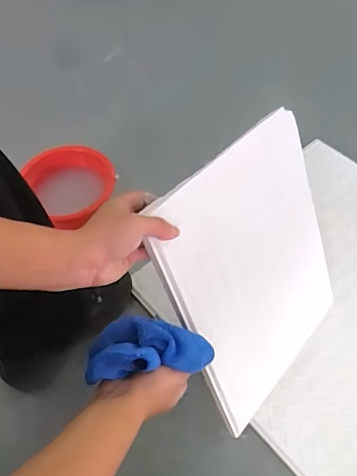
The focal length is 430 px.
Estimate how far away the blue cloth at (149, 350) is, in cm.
46.7
